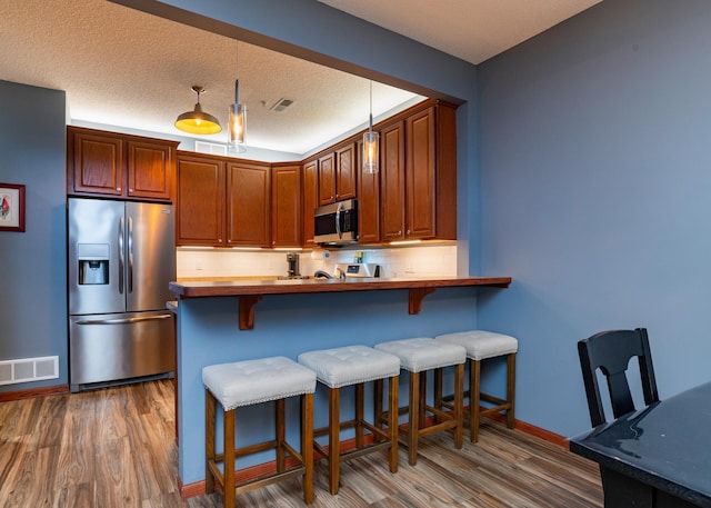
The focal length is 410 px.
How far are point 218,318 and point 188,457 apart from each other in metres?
0.69

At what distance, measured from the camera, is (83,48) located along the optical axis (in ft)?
9.50

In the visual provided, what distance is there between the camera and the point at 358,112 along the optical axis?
4.25 meters

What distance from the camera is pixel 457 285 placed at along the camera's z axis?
2.55 m

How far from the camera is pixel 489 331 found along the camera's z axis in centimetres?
299

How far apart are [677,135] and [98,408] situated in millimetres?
4279

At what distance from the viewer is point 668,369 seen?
6.84 ft

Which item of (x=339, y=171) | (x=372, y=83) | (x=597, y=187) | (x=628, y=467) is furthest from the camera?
(x=339, y=171)

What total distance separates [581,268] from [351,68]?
73.6 inches

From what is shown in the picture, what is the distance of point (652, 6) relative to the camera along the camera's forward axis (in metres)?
2.15

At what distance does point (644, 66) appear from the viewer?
2.19 meters

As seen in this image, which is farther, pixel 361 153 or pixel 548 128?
pixel 361 153

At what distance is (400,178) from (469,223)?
72 centimetres

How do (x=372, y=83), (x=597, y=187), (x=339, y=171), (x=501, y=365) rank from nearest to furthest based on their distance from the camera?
(x=597, y=187), (x=501, y=365), (x=372, y=83), (x=339, y=171)

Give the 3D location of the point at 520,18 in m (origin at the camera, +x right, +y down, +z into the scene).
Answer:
(1.03, -1.46, 2.53)

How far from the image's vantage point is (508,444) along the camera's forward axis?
2584 millimetres

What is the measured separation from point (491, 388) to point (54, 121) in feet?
14.3

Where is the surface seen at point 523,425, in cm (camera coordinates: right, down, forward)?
(115, 117, 279)

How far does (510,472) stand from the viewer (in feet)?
7.31

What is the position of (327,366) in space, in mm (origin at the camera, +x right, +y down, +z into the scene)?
(-141, 557, 2021)

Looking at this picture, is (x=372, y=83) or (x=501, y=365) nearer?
(x=501, y=365)

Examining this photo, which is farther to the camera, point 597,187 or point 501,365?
point 501,365

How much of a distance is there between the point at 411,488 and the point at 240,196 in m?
3.91
